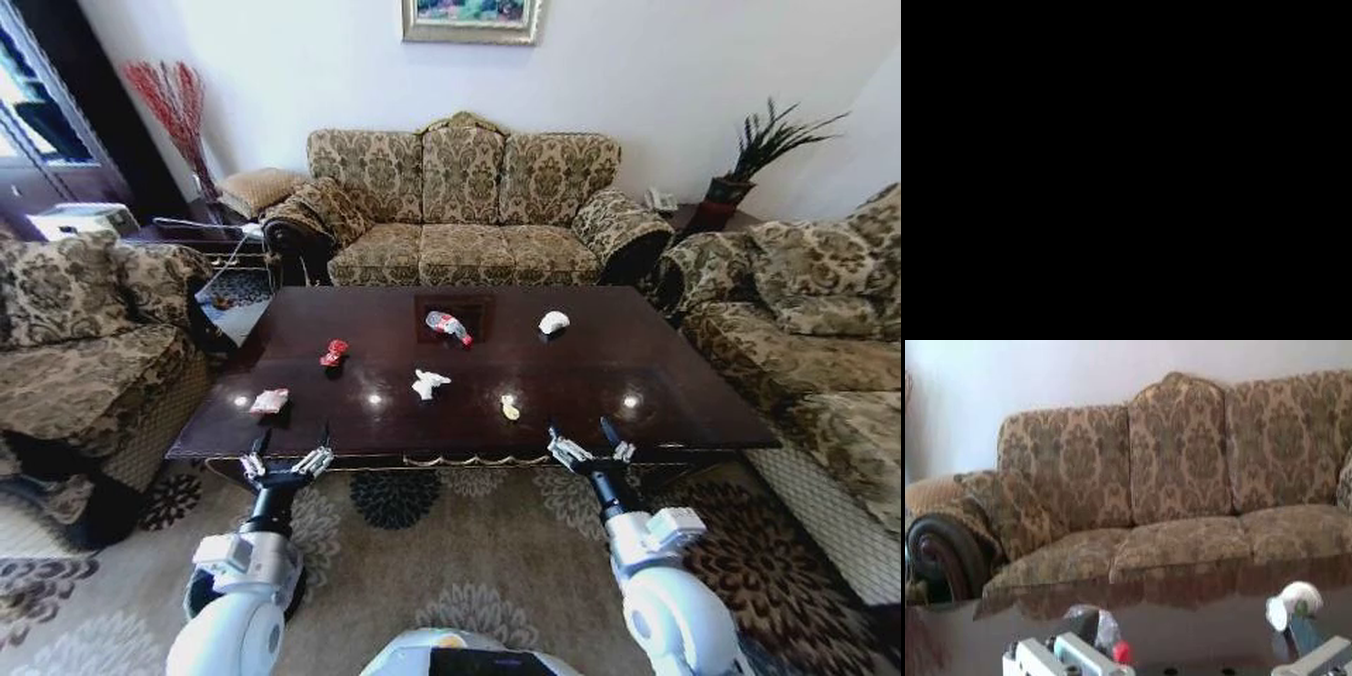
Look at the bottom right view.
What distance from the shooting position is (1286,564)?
1090 millimetres

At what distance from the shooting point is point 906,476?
2756 millimetres

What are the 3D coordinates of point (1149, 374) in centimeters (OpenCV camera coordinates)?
(13.3, -62.1, 242.6)

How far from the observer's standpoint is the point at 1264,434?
2009mm

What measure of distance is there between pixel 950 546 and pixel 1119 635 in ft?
3.87

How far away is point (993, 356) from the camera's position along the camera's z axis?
101.34 inches

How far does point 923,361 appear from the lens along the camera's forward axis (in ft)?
8.72

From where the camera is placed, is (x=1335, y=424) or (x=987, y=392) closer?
(x=1335, y=424)

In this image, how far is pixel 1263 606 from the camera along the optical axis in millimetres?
861

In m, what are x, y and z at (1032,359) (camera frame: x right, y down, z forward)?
(-0.595, -0.701, 2.535)

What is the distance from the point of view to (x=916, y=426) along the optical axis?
8.913 feet

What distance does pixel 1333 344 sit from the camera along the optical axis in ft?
7.24

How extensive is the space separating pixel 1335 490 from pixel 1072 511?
4.576ft

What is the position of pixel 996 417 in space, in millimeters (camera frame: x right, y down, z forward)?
(-836, -439, 2608)

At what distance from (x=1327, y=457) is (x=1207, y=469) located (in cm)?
62.4

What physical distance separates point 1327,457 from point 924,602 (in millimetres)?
1984

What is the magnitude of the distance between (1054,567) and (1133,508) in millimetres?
604

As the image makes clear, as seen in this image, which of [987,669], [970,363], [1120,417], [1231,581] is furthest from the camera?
[970,363]

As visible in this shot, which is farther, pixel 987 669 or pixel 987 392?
pixel 987 392

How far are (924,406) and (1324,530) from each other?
8.138ft

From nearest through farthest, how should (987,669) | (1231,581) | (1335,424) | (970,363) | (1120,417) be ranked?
(987,669)
(1231,581)
(1335,424)
(1120,417)
(970,363)

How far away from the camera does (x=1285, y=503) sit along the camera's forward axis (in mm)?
1966

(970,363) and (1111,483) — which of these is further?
(970,363)
